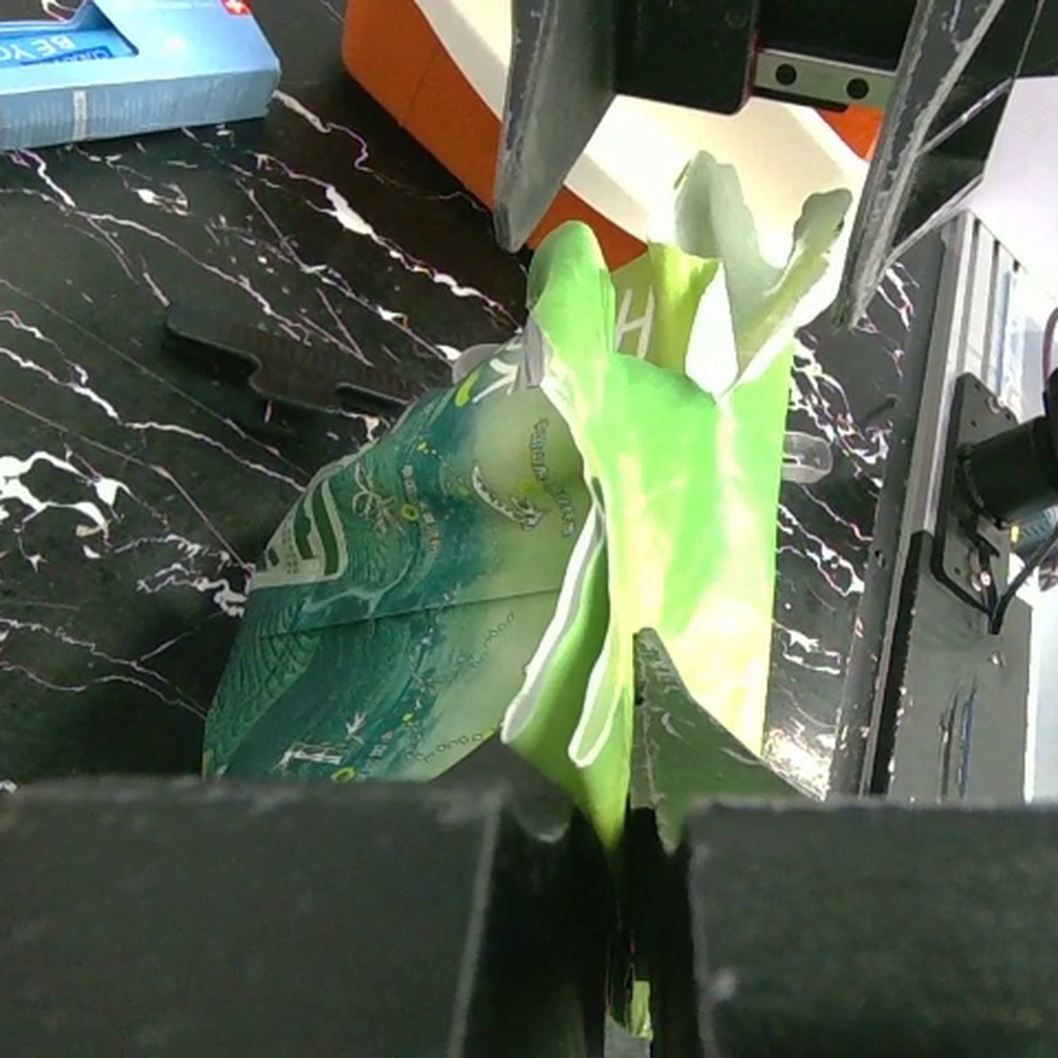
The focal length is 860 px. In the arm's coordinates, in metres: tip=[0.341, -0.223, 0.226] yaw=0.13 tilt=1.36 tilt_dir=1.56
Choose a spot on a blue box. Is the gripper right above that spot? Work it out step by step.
Blue box: at (126, 67)
Spot straight below the gripper: (301, 802)
Offset right in the picture ≈ -0.124 m
Offset up in the picture ≈ 0.258 m
Picture right, in the arm's axes = (cos(yaw), sin(yaw)) = (cos(0.13), sin(0.13)) = (0.992, 0.130)
Picture up, in the arm's axes = (-sin(yaw), cos(yaw)) = (-0.130, 0.992)
Move = offset right × picture right + offset up × picture up = -0.124 × (0.992, 0.130) + 0.258 × (-0.130, 0.992) = (-0.157, 0.240) m
Goal = tip + move = (0.341, -0.223) + (-0.157, 0.240) = (0.184, 0.017) m
Length of the move = √((-0.157)² + 0.240²) = 0.287 m
Lined up (within 0.02 m)? 0.287 ≥ 0.02, so no
